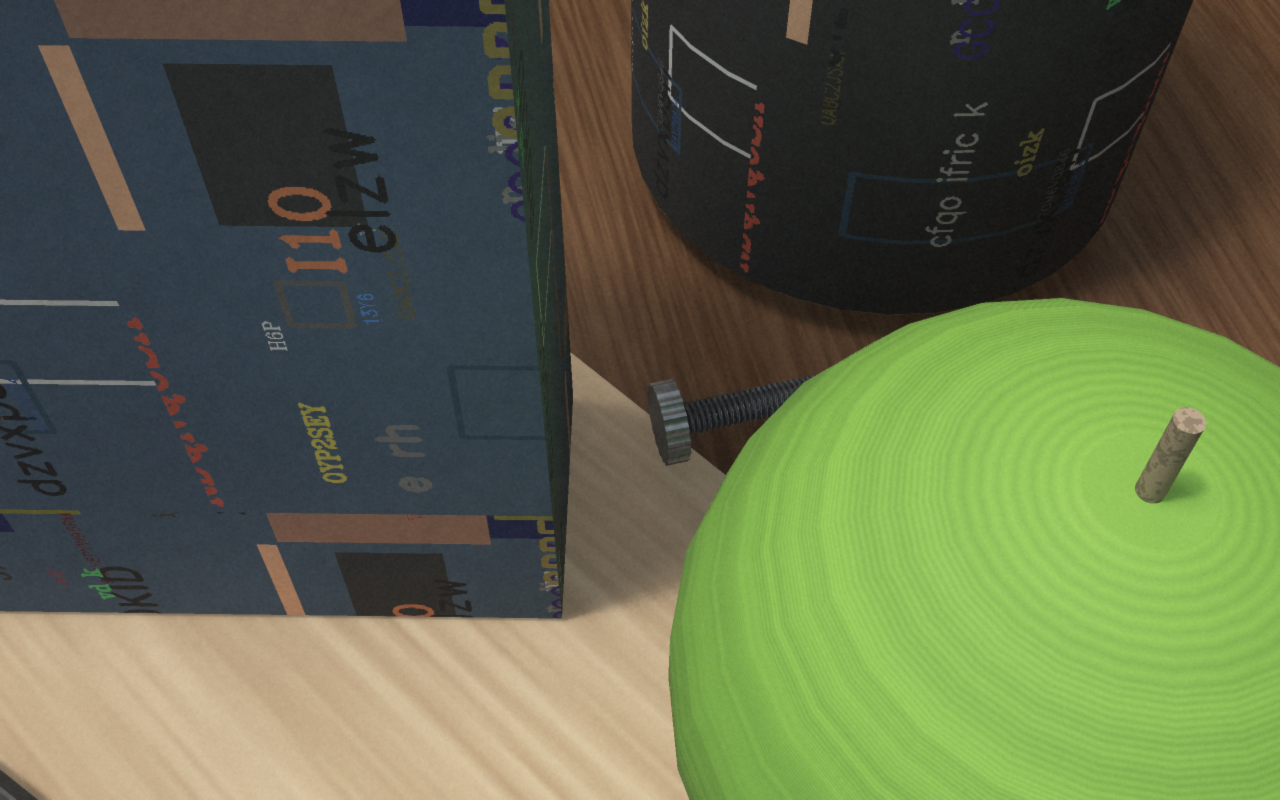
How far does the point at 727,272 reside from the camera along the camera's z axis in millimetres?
226

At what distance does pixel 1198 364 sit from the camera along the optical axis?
127 mm

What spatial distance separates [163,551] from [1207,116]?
18.8cm

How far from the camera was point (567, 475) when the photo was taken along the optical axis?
0.197m

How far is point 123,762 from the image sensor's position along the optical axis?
177 mm

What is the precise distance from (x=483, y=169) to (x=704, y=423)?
8.6 cm

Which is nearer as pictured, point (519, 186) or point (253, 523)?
point (519, 186)

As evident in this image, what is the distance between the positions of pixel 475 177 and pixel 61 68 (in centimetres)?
3.4

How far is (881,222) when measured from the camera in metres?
0.198

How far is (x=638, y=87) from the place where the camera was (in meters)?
0.218

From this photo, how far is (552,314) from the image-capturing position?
0.162m

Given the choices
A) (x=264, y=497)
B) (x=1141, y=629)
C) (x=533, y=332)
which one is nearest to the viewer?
(x=1141, y=629)

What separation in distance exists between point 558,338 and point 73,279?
2.36 inches

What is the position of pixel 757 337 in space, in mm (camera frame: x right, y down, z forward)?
(18, -10, 219)

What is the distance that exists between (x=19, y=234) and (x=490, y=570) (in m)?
0.072

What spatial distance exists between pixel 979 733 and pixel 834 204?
10.2 cm

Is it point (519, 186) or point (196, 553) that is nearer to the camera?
point (519, 186)

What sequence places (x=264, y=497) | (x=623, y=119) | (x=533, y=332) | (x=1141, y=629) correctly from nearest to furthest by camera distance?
1. (x=1141, y=629)
2. (x=533, y=332)
3. (x=264, y=497)
4. (x=623, y=119)

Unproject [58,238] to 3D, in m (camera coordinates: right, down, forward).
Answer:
(-0.053, -0.015, 0.128)

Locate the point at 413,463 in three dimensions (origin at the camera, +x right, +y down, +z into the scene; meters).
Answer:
(-0.025, 0.007, 0.158)

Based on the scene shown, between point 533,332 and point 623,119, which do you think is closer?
point 533,332

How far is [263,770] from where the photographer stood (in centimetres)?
17.7

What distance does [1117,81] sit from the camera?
0.186 m
